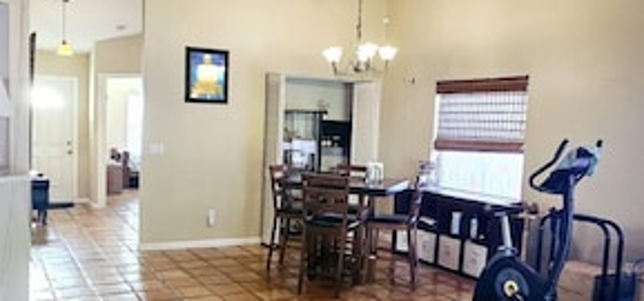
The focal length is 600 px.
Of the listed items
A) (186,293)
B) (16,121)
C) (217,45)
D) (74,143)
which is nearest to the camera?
(16,121)

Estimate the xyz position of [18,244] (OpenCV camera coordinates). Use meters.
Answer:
(-1.93, 0.60, 3.61)

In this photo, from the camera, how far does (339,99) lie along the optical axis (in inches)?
289

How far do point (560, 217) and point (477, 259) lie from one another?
4.58 ft

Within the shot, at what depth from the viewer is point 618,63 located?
483 cm

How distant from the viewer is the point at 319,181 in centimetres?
482

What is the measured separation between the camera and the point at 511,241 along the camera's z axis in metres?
4.82

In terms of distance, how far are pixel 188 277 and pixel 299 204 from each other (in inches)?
46.9

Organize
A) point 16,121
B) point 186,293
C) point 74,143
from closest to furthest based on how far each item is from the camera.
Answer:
point 16,121, point 186,293, point 74,143

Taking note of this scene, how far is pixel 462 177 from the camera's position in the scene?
6.27 meters

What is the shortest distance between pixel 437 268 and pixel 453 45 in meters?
2.26

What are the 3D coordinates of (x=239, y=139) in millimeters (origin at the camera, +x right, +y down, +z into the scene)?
(-919, -110, 6455)

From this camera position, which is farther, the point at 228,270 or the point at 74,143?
the point at 74,143

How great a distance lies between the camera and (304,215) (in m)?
4.93

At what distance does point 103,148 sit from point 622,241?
7124 millimetres

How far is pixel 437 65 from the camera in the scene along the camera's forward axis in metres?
6.43

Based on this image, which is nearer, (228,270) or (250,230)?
(228,270)

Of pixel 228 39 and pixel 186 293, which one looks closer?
pixel 186 293

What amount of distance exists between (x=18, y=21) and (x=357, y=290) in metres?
3.25

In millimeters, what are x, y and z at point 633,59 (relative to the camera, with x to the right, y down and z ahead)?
(2319, -670, 4727)

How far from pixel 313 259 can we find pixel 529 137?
2226 millimetres

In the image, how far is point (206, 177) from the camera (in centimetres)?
631

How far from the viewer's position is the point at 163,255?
588 cm
